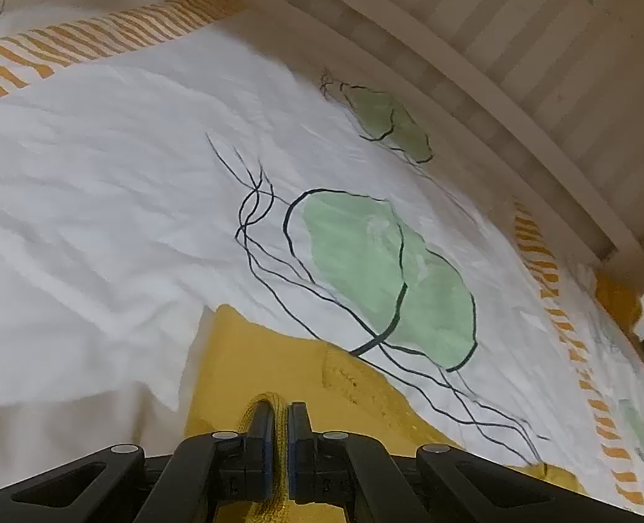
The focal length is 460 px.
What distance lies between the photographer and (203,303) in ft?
0.900

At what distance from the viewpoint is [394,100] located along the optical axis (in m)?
1.018

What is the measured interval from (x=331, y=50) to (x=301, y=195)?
2.256 feet

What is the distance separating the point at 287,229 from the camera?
417mm

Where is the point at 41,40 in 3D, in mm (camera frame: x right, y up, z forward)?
(-298, 254, 391)

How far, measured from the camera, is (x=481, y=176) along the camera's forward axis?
3.464 ft

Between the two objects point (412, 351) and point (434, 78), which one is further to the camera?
point (434, 78)

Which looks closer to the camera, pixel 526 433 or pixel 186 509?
pixel 186 509

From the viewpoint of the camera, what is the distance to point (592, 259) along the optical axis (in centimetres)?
122.5

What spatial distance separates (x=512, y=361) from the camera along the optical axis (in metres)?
0.481

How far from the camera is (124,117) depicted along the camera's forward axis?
0.376 meters

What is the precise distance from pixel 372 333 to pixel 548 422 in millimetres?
253

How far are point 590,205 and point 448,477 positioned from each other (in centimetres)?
135.4

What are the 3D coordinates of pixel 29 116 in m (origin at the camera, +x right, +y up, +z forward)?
(-0.223, 0.120, 0.293)

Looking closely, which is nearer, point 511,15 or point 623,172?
point 511,15

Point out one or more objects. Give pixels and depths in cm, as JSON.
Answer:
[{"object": "white bed cover", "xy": [41, 218], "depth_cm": 23.5}, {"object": "pale slatted bed rail", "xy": [504, 39], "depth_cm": 101.5}]

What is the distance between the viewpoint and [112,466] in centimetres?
7.7

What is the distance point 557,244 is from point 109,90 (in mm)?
1097
